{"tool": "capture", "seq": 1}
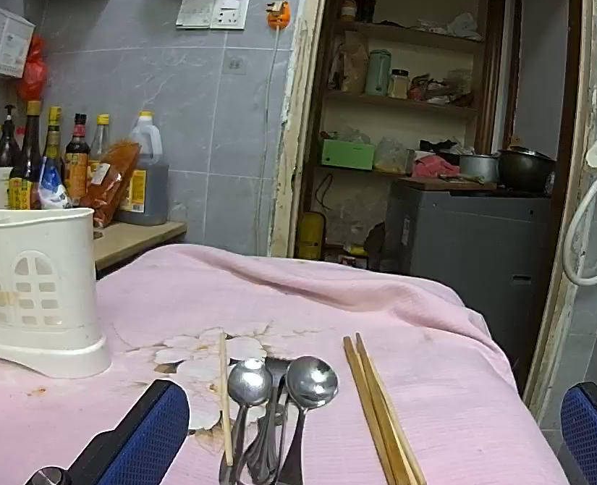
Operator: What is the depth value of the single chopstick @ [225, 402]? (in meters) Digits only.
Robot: 0.31
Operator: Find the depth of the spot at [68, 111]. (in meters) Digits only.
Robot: 1.03
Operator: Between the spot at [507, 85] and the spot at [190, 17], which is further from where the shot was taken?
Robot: spot at [507, 85]
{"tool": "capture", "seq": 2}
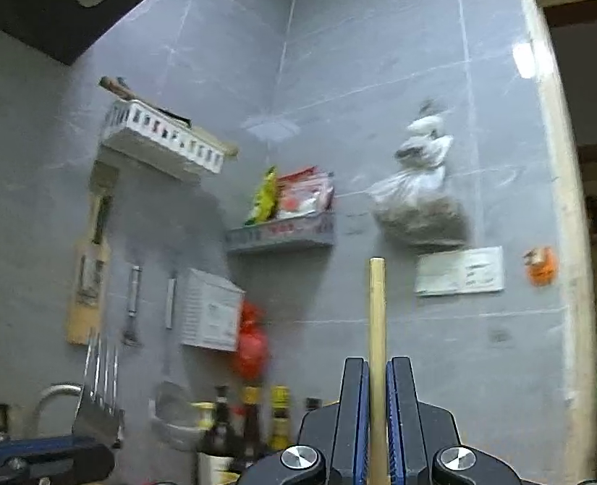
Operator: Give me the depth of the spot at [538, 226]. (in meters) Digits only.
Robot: 0.75
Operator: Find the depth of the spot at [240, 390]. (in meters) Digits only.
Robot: 1.04
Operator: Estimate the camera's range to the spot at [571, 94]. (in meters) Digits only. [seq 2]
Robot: 1.70
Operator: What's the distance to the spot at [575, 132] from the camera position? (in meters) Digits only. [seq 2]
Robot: 1.82
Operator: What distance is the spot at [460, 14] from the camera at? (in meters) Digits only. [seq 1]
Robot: 2.06
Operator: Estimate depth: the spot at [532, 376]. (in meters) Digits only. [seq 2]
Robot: 0.69
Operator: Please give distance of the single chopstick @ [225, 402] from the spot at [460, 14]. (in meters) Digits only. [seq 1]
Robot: 2.38
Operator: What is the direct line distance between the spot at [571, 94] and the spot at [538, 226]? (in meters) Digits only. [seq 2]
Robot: 1.40
